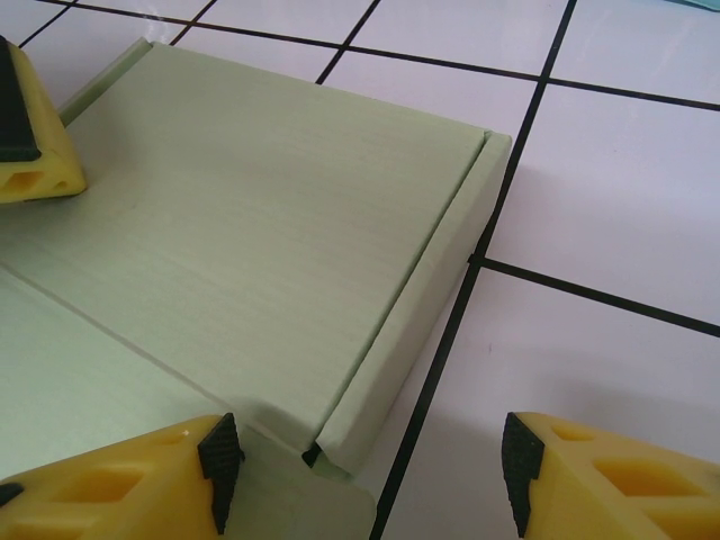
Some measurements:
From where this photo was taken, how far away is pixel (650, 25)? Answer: 0.205 meters.
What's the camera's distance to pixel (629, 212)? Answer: 0.157 meters.
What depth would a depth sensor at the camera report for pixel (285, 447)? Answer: 0.095 meters.
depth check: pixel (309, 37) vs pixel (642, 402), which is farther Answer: Pixel (309, 37).
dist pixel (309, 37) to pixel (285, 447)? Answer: 0.215 meters.
